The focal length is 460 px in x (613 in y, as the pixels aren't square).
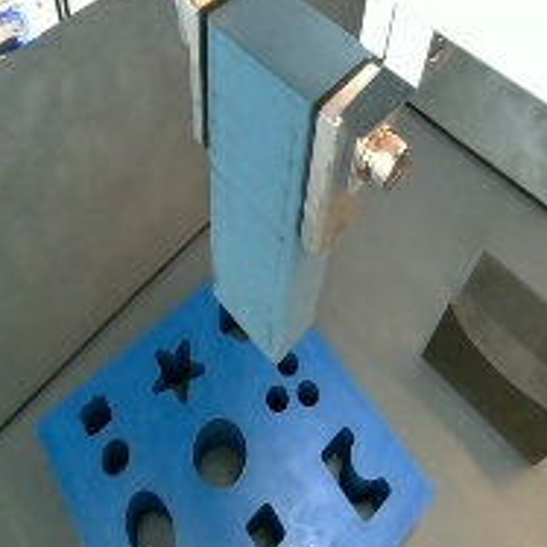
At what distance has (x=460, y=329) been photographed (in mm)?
418

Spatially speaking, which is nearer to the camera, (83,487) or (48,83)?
(83,487)

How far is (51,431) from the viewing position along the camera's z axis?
0.357m

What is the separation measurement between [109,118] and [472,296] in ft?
1.309

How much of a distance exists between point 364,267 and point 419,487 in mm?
200

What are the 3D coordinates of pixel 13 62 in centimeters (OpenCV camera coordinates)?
(-23.3, -14.2, 39.0)

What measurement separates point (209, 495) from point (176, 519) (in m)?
0.027

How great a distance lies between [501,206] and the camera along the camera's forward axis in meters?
0.571

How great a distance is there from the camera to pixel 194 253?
506 mm

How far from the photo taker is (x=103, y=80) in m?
0.438

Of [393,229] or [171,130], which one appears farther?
[393,229]

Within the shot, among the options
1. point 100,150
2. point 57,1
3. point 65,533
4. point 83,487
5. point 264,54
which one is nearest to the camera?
point 264,54

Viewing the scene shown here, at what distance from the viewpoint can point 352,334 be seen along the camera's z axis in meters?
0.476

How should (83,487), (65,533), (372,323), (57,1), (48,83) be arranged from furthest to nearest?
(57,1)
(372,323)
(48,83)
(65,533)
(83,487)

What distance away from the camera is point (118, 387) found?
378mm

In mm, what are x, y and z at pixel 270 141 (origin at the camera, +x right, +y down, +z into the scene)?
(-1, -27, 126)

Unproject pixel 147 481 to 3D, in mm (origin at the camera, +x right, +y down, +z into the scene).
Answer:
(-97, 120, 348)

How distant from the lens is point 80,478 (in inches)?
13.54

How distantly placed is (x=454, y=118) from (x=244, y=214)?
538mm

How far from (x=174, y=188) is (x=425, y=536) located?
13.63 inches

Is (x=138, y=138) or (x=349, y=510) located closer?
(x=349, y=510)

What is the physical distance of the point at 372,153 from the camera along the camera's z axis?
4.50 inches
